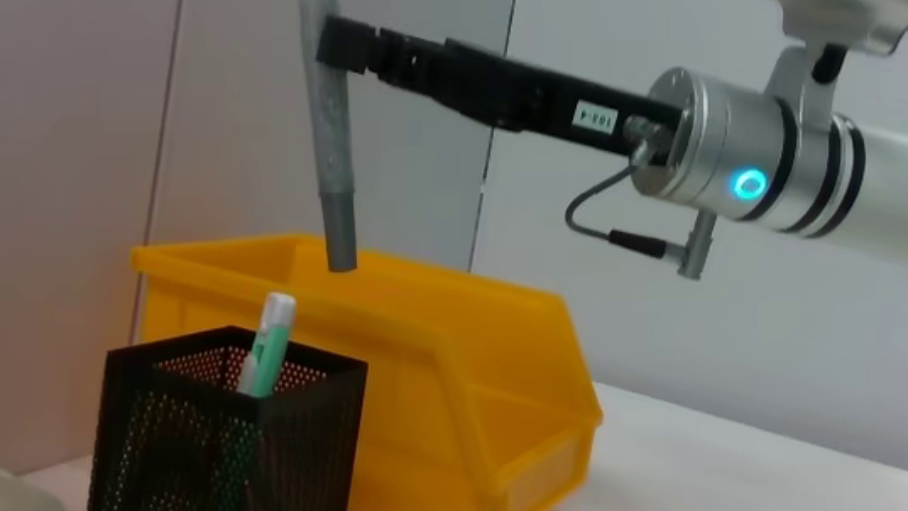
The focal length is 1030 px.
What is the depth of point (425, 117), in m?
0.832
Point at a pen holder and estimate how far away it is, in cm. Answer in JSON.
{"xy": [212, 478], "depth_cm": 36.6}
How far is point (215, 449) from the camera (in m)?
0.365
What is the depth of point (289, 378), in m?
0.439
